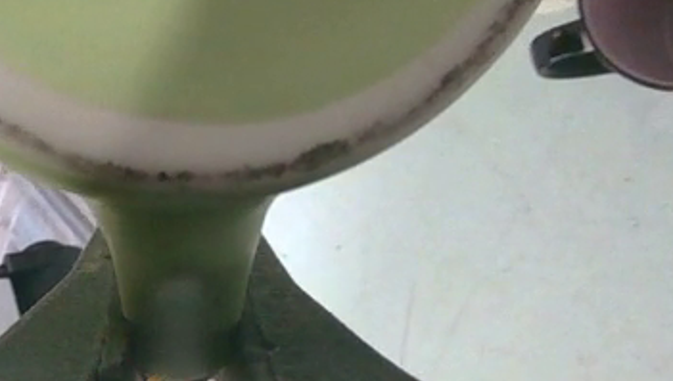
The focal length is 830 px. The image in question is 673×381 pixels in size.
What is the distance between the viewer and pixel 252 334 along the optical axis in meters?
0.09

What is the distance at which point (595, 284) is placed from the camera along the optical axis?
45.5 centimetres

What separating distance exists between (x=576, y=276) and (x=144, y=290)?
39.3cm

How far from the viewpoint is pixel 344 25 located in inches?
3.09

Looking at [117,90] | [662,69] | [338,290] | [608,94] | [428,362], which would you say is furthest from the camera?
[338,290]

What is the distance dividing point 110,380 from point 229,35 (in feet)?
0.11

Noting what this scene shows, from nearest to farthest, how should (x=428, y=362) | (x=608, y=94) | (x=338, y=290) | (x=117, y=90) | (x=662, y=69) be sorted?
1. (x=117, y=90)
2. (x=662, y=69)
3. (x=608, y=94)
4. (x=428, y=362)
5. (x=338, y=290)

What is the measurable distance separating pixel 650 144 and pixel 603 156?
0.02 metres

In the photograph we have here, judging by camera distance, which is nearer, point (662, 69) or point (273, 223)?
point (662, 69)

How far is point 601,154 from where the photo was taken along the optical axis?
45.4 centimetres

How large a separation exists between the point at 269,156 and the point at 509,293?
423 mm

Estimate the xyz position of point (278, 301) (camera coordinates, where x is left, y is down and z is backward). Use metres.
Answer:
(0.007, 0.013, -0.100)

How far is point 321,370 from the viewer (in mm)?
81

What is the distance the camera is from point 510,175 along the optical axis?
0.48 metres

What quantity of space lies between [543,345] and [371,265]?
0.389ft

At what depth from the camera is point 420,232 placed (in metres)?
0.52

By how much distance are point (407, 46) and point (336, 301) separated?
1.604 feet

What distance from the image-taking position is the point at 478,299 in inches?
19.51

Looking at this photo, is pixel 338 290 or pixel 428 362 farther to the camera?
pixel 338 290

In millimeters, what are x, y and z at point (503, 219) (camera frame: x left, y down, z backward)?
(-91, 15, -488)

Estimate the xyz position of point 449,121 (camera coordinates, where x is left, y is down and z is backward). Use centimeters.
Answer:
(-6.5, -4.2, -51.1)

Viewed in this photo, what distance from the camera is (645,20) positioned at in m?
0.40
